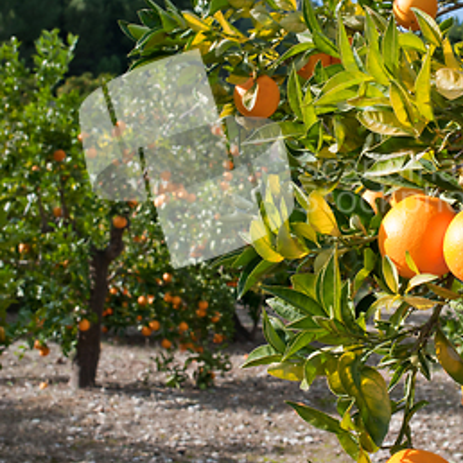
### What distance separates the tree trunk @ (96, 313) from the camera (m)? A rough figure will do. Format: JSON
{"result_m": 3.7}

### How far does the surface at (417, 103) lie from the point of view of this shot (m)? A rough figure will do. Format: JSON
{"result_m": 0.6}

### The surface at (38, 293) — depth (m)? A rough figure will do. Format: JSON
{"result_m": 3.0}

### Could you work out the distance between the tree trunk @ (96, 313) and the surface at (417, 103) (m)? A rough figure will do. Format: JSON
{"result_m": 3.3}

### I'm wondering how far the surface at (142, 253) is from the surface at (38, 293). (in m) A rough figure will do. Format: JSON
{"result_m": 1.0}

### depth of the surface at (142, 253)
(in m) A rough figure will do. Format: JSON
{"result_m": 4.0}

